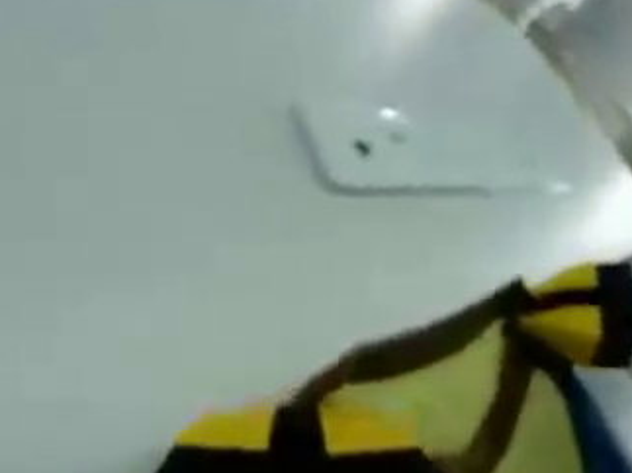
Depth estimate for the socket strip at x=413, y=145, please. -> 244 mm
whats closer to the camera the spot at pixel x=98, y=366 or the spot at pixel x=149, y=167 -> The spot at pixel x=98, y=366
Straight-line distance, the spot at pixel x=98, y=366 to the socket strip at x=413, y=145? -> 207 mm
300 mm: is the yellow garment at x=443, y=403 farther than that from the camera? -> No
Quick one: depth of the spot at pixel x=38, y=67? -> 145 mm
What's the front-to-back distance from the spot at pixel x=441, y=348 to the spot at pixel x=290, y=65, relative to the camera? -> 64 mm
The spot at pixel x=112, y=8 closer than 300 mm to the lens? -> Yes
